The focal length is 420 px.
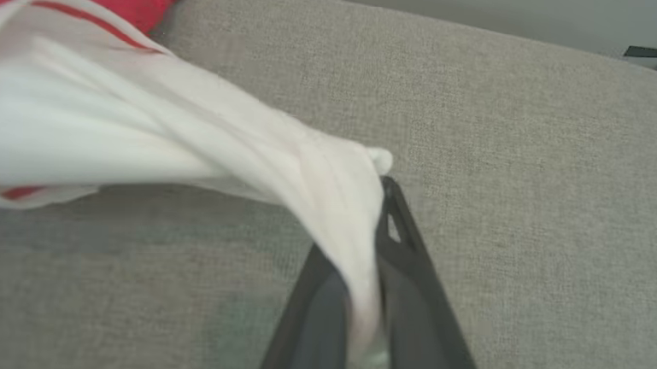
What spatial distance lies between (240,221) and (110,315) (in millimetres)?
56

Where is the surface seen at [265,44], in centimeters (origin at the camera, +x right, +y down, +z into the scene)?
(-3.1, -7.0, 20.6)

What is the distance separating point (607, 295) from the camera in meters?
0.184

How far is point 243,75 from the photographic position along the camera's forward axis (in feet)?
0.646

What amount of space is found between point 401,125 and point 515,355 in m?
0.110

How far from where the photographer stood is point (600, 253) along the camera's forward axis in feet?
0.623

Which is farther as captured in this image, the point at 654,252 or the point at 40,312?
the point at 654,252

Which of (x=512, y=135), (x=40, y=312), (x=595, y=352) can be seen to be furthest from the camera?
(x=512, y=135)

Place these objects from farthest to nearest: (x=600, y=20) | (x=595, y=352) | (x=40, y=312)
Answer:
(x=600, y=20), (x=595, y=352), (x=40, y=312)

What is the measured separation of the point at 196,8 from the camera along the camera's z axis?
211 mm

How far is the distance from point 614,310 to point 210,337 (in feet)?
0.567

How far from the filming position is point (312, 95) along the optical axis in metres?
0.197

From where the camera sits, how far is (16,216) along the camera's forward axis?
16.5cm

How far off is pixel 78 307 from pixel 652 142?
0.933ft

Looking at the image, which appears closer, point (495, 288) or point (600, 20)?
point (495, 288)

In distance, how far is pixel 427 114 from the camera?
0.201 meters

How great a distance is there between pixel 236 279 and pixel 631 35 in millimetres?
466

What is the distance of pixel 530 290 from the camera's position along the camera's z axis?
7.07 inches

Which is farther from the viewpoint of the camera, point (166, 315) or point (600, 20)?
point (600, 20)

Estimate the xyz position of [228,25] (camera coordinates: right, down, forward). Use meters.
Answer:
(-0.050, -0.081, 0.208)

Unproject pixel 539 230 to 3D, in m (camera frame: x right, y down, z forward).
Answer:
(0.097, 0.021, 0.189)

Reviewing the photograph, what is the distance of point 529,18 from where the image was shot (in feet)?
1.346

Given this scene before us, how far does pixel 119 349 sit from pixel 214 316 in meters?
0.034
